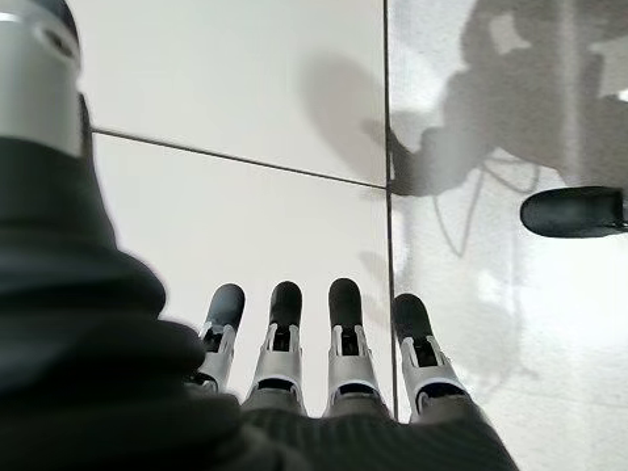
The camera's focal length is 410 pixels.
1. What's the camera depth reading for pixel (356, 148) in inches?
19.5 inches
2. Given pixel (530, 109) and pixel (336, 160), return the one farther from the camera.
Pixel (530, 109)
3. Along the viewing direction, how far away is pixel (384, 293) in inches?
23.0 inches
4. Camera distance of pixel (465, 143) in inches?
24.1 inches
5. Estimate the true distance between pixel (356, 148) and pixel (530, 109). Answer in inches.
10.2 inches
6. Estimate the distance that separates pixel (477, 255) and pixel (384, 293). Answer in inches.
5.8 inches
